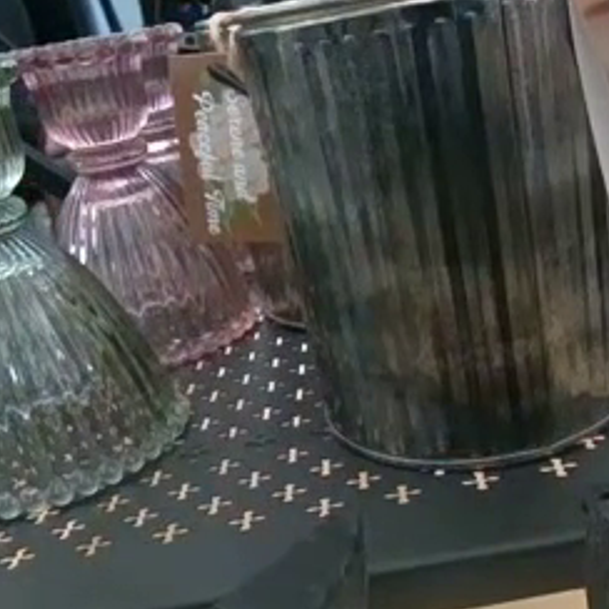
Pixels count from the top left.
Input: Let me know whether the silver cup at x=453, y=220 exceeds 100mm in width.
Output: no
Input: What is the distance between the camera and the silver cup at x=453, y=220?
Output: about 15.0cm
